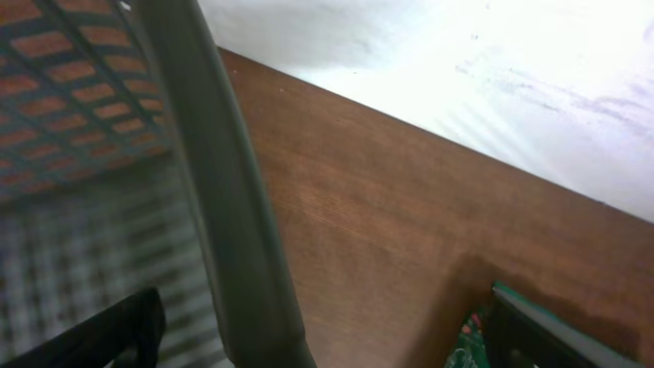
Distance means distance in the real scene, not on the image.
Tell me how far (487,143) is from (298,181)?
8.42 inches

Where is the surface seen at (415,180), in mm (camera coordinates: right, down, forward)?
(104, -3, 377)

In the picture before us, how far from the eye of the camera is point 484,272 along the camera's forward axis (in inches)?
14.02

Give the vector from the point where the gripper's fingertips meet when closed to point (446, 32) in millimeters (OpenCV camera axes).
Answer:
(93, -150, 156)

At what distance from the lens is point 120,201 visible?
1.058 feet

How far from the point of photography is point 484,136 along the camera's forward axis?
1.167 feet

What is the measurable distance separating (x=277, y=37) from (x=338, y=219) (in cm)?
20.1

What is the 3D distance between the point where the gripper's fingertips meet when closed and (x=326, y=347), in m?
0.27

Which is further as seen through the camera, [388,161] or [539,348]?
[388,161]

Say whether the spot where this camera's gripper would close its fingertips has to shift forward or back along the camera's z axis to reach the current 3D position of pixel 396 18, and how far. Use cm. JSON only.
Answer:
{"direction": "forward", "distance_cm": 16.3}

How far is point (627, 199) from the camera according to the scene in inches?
14.11

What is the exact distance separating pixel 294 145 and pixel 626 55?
0.29 metres

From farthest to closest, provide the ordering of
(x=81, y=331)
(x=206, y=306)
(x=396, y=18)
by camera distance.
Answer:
1. (x=206, y=306)
2. (x=396, y=18)
3. (x=81, y=331)

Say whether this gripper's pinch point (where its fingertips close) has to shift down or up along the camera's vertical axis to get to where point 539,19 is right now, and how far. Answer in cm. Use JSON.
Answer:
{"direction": "up", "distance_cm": 14.0}

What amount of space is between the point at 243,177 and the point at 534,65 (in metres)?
0.26

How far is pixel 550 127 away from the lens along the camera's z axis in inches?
11.85

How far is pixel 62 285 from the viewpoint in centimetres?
30.4

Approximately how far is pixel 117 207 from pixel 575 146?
44.6 centimetres

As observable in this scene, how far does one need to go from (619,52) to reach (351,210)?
9.83 inches

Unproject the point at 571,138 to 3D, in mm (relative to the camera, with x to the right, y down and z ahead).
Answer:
(230, -41, 304)

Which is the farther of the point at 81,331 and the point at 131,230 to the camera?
the point at 131,230

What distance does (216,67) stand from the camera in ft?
0.29

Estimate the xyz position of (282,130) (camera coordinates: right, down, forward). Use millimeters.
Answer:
(-48, -61, 384)

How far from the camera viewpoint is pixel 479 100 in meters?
0.31

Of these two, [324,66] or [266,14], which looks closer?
[266,14]

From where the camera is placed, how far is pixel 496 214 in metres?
0.37

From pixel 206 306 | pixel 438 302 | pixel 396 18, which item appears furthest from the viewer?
pixel 438 302
